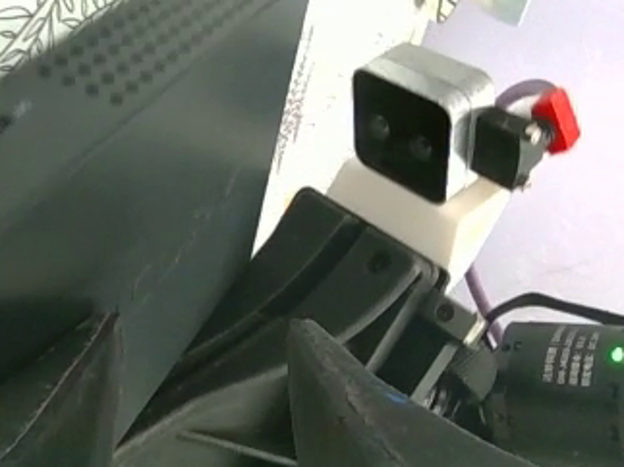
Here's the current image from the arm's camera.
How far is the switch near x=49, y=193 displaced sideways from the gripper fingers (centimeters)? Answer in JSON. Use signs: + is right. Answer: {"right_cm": -2.2}
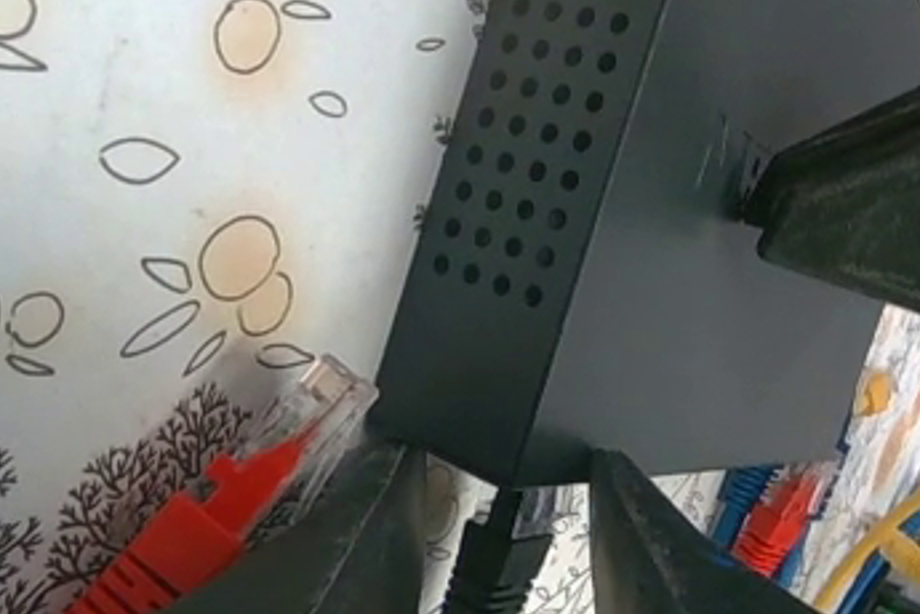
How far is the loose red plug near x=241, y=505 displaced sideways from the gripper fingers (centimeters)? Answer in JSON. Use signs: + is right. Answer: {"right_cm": -2.8}
